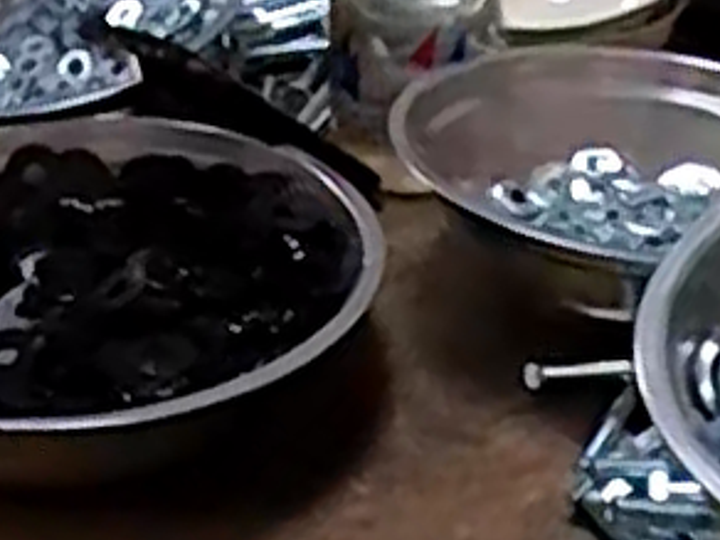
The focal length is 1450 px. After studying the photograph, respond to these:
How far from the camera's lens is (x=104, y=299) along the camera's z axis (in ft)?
2.090

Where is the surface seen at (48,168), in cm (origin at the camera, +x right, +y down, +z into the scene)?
(-15.7, -5.1, 72.0)

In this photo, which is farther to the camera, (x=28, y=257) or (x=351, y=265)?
(x=28, y=257)

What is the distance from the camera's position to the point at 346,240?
0.639 meters

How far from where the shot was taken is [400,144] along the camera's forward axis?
679 millimetres

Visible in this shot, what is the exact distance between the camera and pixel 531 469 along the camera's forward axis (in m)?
0.581

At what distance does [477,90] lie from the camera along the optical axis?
693 mm

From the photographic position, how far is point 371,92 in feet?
2.478

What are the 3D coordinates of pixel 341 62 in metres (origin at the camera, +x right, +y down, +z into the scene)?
(-0.010, -0.110, 0.770)

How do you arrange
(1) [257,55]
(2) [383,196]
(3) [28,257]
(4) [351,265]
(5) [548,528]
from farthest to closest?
(1) [257,55] > (2) [383,196] > (3) [28,257] > (4) [351,265] > (5) [548,528]

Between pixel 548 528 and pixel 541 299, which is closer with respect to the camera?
pixel 548 528

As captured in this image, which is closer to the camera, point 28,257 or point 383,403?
point 383,403

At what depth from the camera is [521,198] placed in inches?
28.62

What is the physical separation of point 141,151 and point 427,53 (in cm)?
15.3

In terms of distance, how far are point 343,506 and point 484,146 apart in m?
0.214

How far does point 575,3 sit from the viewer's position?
86.6 centimetres

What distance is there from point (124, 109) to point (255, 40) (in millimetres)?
206

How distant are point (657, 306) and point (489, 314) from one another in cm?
21.7

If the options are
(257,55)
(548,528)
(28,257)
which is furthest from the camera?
(257,55)

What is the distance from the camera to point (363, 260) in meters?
0.603

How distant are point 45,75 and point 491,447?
409mm

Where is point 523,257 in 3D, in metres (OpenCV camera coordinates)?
(0.071, -0.006, 0.647)

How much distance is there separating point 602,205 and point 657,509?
0.251 m
